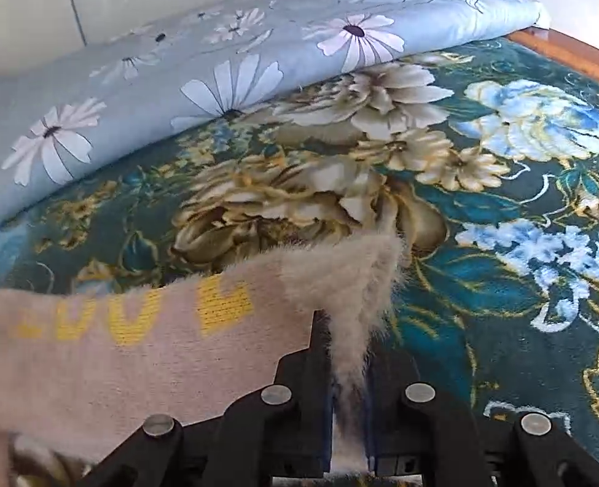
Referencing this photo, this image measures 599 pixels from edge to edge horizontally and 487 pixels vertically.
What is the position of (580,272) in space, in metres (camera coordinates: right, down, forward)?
(0.196, 0.024, 0.210)

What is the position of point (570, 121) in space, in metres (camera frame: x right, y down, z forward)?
(0.306, -0.138, 0.331)

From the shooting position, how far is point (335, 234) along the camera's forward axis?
11.36 inches

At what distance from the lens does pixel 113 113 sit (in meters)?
0.438

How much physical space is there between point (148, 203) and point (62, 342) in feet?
0.634

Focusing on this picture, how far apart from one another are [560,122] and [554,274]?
0.227 m

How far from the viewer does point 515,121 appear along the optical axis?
13.66 inches

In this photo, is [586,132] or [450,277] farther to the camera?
[586,132]

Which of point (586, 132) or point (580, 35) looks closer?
point (586, 132)

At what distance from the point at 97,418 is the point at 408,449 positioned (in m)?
0.191

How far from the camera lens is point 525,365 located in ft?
0.603

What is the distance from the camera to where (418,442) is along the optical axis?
0.217 feet

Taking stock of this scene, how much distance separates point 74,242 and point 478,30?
66.2cm

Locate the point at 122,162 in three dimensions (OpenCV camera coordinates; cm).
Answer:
(-23.6, -10.3, 45.2)

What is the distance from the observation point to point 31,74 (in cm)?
107.1

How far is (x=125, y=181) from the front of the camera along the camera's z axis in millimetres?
417

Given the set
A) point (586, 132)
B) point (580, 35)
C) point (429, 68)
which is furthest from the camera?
point (580, 35)

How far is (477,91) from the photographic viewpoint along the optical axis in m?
0.408

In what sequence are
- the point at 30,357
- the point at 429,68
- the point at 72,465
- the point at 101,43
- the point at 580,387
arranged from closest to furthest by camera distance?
1. the point at 580,387
2. the point at 72,465
3. the point at 30,357
4. the point at 429,68
5. the point at 101,43

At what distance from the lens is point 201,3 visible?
1.387 m

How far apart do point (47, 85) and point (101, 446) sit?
1002 mm

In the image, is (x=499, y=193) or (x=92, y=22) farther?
(x=92, y=22)

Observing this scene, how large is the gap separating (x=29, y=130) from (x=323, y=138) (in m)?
0.508
